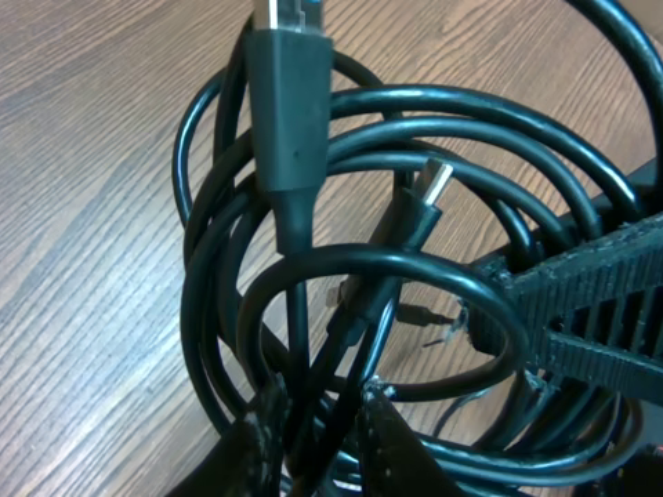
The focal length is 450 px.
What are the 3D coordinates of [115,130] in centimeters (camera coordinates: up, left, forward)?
(9.9, 18.1, 37.3)

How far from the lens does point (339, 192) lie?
416 mm

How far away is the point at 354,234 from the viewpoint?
40.9cm

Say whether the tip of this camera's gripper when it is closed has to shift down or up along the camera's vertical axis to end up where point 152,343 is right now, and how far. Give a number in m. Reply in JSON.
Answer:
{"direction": "down", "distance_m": 0.038}

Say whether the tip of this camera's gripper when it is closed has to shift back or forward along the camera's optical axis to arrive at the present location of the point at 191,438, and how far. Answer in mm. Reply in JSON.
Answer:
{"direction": "forward", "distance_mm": 232}

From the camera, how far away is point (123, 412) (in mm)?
319

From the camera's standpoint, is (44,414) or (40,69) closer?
(44,414)

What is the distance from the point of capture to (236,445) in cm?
6.6

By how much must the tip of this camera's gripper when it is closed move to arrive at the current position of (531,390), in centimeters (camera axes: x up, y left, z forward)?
(-0.1, -5.0, 1.4)

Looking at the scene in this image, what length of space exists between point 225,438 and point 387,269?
42 mm

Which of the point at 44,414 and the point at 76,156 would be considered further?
the point at 76,156

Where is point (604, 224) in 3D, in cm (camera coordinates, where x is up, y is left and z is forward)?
(0.5, -5.8, 9.5)

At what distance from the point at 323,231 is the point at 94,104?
22.2 cm

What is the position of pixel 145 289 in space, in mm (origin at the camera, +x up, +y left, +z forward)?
(-32, 144, 346)

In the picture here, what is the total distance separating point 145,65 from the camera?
1.301 feet

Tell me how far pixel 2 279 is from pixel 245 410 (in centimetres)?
32.9

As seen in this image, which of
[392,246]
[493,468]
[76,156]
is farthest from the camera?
[76,156]

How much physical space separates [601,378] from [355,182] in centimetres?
34.0

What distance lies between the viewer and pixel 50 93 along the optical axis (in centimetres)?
36.6

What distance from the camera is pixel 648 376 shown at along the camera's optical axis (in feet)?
0.311

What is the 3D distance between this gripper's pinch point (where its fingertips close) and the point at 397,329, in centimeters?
30.8

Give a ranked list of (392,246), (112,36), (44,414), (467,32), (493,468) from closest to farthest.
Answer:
(392,246), (493,468), (44,414), (112,36), (467,32)

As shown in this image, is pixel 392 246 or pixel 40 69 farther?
pixel 40 69

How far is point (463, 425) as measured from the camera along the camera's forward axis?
38.9cm

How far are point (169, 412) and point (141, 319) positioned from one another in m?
0.072

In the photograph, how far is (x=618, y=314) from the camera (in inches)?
3.57

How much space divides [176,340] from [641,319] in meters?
0.316
